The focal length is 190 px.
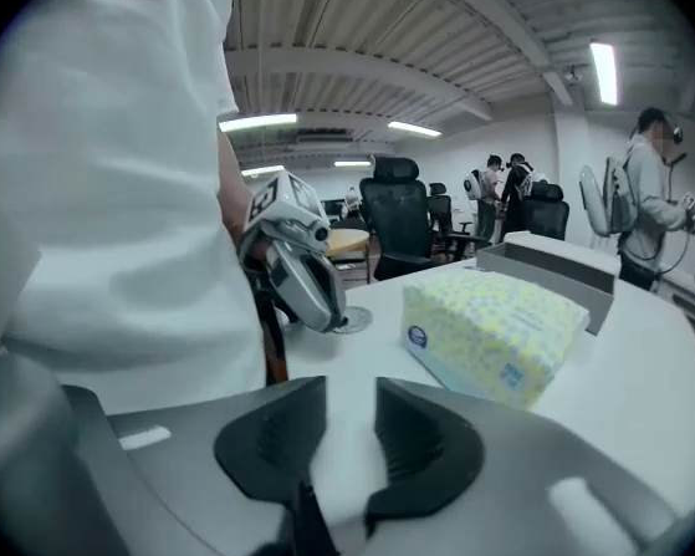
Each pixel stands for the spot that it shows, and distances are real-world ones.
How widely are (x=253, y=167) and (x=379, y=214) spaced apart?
5164 millimetres

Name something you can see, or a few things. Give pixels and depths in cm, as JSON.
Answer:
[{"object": "yellow-and-white soft tissue pack", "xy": [495, 328], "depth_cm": 9.0}]

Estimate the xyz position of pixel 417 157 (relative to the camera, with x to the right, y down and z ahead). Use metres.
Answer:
(1.809, -3.174, 4.323)

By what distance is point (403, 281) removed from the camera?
0.361 metres

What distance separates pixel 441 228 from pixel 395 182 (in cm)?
186.6

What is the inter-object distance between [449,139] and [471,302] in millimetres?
5028

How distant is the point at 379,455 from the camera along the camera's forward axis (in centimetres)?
9.2

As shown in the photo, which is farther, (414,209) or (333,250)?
(414,209)

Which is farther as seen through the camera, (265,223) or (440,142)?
(440,142)

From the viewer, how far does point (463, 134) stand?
3089mm

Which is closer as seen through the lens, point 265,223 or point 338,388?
point 338,388

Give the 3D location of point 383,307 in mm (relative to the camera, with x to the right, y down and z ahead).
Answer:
(53, 44, 270)

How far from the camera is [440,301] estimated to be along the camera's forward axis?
0.427 ft

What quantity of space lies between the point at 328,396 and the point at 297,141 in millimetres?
4811

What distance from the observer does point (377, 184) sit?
38.74 inches

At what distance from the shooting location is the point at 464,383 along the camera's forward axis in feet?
0.368

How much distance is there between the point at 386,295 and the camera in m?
0.308

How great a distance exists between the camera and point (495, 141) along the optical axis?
2576mm
